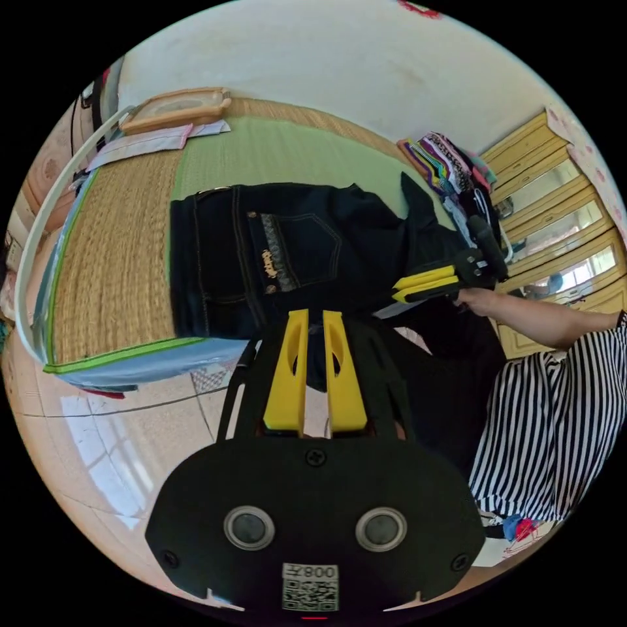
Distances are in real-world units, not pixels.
how far is it point column 227, row 275 to point column 319, row 175 -> 46 cm.
how far is it point column 454, row 194 to point column 232, row 164 -> 122 cm.
how far is it point column 170, row 272 to point column 287, row 181 -> 38 cm.
Compared with point column 319, row 175, is point column 232, row 164 closer to the camera? -> Yes.
Is point column 227, row 275 nearer to the camera than point column 287, row 181, or the other way round? -> Point column 227, row 275.
